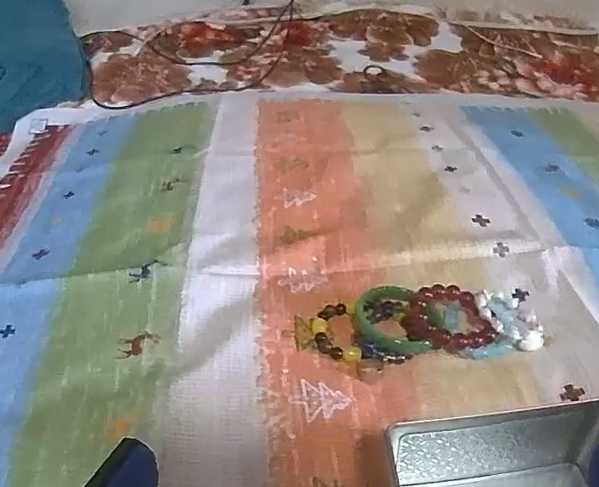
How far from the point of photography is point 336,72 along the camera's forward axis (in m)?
0.888

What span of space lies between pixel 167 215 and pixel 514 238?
35.8cm

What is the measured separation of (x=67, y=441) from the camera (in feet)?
1.066

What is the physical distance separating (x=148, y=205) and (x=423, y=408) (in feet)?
1.203

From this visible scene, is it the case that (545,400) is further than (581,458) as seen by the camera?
Yes

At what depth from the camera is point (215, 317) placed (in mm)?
425

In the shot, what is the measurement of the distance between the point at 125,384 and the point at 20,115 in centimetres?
62.2

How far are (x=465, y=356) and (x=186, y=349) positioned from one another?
0.217 meters

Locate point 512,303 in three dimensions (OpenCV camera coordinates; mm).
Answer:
(182, 50, 427)

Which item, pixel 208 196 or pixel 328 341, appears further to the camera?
pixel 208 196

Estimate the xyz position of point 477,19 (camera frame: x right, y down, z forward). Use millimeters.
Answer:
(362, -487, 1014)

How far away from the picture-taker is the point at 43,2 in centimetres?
94.4

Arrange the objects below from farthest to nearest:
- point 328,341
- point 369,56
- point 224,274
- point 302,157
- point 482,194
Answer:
point 369,56, point 302,157, point 482,194, point 224,274, point 328,341

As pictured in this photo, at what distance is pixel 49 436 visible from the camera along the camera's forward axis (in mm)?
329

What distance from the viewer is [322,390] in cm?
36.5

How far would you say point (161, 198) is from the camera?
575mm

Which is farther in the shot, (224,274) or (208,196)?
(208,196)

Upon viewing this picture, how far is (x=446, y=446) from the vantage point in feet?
0.909

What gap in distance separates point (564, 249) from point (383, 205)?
193 millimetres

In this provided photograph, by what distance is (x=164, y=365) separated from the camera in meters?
0.385

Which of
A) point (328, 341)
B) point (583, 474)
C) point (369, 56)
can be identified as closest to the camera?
point (583, 474)

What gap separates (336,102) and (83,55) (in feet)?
1.714

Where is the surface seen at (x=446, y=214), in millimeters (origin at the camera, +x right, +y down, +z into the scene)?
(152, -32, 539)
